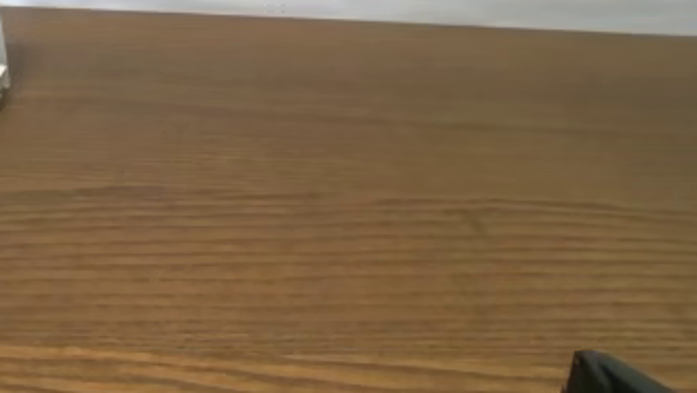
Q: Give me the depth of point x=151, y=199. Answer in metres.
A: 0.378
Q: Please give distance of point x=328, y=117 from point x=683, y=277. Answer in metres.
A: 0.226
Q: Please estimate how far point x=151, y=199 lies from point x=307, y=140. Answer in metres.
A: 0.117
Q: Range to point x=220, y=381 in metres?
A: 0.288
